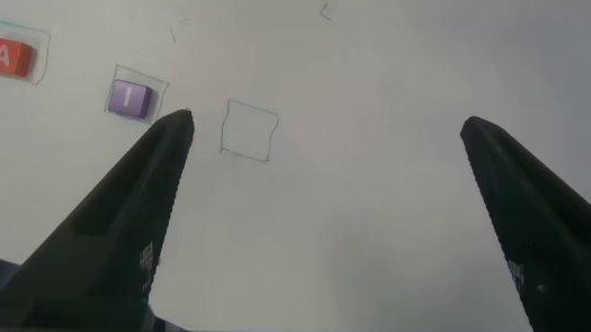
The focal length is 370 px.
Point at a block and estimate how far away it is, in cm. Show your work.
Position in the image: (7, 53)
Opposite edges: (3, 73), (10, 40)
Apparent span = sqrt((10 - 3)^2 + (73 - 40)^2) = 34 px
True span: about 3.0 cm
Depth = focal length * true span / apparent span = 370 * 3.0 / 34 = 32.6 cm
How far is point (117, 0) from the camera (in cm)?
34.4
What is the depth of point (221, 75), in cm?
34.9
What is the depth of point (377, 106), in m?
0.358
